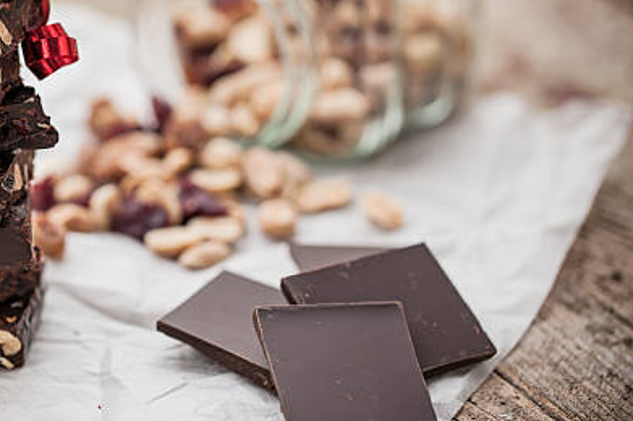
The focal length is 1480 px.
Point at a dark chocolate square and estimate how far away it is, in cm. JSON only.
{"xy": [413, 292], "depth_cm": 33.8}
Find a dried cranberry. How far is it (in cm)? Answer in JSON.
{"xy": [138, 217], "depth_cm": 38.5}
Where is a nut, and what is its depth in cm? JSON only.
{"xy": [170, 240], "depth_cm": 37.6}
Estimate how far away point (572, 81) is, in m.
0.457
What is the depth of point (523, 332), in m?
0.347
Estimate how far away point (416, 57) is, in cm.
42.2
